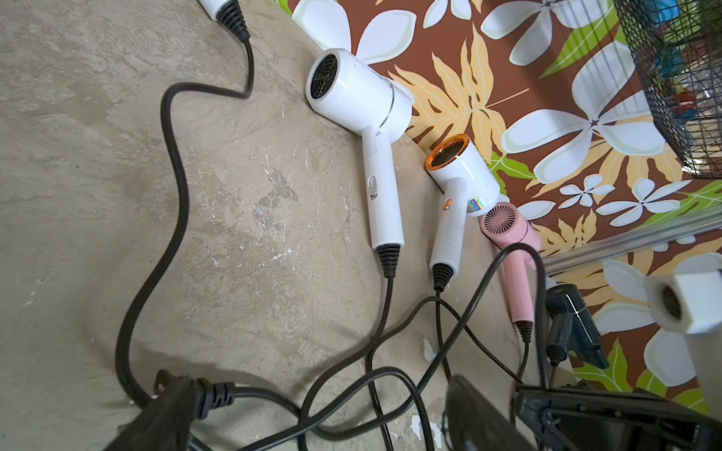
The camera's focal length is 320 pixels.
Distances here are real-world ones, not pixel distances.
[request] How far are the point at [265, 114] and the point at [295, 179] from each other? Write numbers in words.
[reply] six centimetres
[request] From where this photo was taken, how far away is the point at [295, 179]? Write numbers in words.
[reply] twenty-eight centimetres
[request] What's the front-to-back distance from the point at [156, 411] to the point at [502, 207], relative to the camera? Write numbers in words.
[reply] fifty-five centimetres
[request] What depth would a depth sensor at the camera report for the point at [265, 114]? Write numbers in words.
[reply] twenty-nine centimetres
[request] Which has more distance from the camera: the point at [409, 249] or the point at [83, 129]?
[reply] the point at [409, 249]
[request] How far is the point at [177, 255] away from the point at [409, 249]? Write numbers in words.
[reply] twenty-seven centimetres
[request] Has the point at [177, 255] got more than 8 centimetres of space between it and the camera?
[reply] yes
